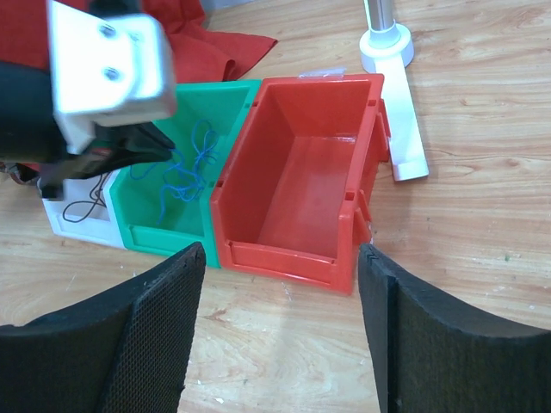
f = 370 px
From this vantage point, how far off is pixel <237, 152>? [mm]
That's 324 mm.
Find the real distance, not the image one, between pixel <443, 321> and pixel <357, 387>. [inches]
Close to 9.0 in.
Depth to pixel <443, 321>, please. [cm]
The depth is 7.0 cm.
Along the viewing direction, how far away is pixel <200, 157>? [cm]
It's 45.0 cm away.
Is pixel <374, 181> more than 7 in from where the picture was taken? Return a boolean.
true
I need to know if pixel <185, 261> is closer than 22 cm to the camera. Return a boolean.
true
